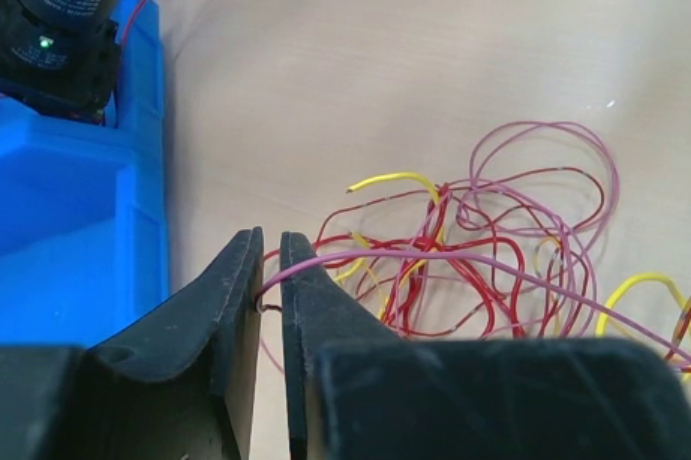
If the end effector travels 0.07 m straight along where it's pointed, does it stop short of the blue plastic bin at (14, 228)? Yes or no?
yes
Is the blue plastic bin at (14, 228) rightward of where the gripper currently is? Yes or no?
no
